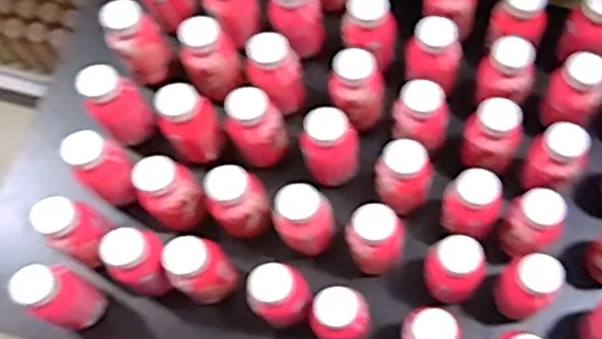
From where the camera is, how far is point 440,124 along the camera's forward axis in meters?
0.76

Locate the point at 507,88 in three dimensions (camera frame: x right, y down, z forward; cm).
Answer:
(23.9, -9.4, 75.9)

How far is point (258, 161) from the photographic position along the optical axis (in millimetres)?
812

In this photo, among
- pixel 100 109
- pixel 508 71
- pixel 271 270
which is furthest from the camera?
pixel 100 109

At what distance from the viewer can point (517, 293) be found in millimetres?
677

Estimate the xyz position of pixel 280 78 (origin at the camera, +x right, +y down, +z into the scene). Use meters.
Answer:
(-0.024, -0.106, 0.795)

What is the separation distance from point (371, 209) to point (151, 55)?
0.36 meters

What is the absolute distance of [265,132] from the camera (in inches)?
30.62

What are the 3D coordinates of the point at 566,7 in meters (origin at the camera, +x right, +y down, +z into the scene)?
(0.356, -0.219, 0.879)

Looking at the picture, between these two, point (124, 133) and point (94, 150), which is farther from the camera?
point (124, 133)

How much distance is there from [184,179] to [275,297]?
18.0cm

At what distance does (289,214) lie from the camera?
70.3cm

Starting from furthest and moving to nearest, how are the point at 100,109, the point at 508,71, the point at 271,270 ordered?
the point at 100,109 → the point at 508,71 → the point at 271,270

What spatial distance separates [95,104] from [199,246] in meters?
0.22

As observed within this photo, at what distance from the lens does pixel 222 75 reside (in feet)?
2.73

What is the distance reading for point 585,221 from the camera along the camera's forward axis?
0.80 m

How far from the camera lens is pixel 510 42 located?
743 mm

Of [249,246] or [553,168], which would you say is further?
[249,246]

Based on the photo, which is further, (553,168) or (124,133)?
(124,133)

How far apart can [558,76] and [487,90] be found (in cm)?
8.2

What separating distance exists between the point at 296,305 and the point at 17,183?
41.7 centimetres

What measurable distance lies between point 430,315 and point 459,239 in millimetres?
85

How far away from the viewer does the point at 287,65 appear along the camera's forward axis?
79.3 centimetres
